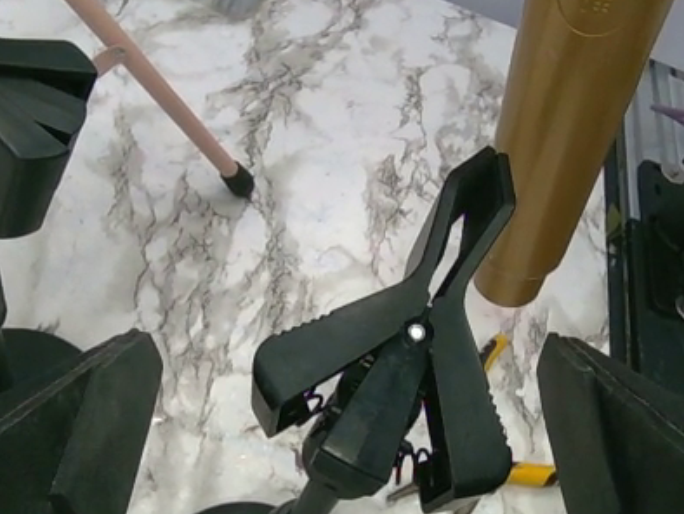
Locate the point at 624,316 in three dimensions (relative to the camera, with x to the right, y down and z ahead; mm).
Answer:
(233, 49, 548)

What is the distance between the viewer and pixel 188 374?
1.384 feet

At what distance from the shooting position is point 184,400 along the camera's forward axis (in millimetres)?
411

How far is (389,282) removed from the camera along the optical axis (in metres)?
0.507

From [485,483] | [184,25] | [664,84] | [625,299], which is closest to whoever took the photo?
[485,483]

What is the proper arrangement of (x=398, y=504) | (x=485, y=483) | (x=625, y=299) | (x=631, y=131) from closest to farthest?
1. (x=485, y=483)
2. (x=398, y=504)
3. (x=625, y=299)
4. (x=631, y=131)

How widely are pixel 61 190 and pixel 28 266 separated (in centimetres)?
6.8

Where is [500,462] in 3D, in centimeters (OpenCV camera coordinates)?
(2.9, 3.8, 12.3)

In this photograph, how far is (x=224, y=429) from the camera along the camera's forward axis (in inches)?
15.96

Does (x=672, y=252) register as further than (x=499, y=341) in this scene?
Yes

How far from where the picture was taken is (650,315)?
55.5cm

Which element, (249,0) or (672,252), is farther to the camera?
(249,0)

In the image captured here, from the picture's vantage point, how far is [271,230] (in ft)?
1.673

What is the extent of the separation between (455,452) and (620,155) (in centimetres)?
64.1

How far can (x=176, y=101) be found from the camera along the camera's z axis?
438mm

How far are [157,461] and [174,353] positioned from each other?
7.0cm

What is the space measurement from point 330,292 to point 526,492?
0.188 m

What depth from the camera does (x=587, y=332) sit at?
52.7cm

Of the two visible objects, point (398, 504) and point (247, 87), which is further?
point (247, 87)

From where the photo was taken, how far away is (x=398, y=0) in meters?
0.761

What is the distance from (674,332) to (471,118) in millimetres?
272

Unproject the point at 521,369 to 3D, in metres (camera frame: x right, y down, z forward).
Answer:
(0.131, 0.082, 0.489)
